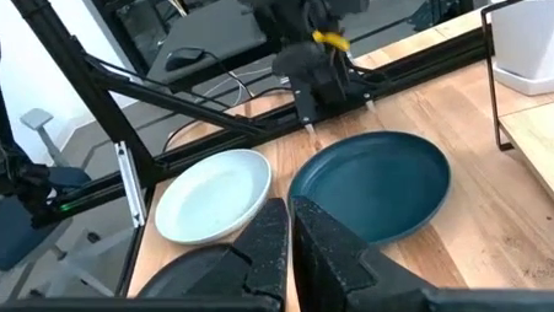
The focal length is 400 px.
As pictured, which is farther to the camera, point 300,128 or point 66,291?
point 66,291

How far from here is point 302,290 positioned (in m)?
0.088

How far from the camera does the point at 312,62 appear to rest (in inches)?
17.62

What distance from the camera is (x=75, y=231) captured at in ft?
6.987

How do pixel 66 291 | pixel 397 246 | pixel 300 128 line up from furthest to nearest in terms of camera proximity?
pixel 66 291, pixel 300 128, pixel 397 246

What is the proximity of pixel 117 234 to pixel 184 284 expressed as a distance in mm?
1724

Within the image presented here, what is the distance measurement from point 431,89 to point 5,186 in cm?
77.3

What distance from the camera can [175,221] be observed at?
62.3 cm

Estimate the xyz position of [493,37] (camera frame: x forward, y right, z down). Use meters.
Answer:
(0.557, 0.293, -0.162)

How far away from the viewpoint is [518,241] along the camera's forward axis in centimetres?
40.6

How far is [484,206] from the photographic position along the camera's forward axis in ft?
1.475

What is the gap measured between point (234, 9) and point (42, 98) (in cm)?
249.4

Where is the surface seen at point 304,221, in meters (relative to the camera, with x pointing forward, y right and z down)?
(0.088, 0.006, 0.014)

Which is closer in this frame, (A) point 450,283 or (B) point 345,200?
(A) point 450,283

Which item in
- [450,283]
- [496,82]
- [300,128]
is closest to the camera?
[450,283]

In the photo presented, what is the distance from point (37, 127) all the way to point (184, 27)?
2.782ft

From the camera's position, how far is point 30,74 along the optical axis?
2973mm

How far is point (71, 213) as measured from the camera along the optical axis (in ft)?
2.589

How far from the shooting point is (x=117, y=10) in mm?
3465

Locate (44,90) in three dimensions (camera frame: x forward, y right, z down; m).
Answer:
(3.087, -1.892, -0.534)

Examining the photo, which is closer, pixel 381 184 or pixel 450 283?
pixel 450 283

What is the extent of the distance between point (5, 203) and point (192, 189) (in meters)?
1.561

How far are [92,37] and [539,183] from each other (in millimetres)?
3697
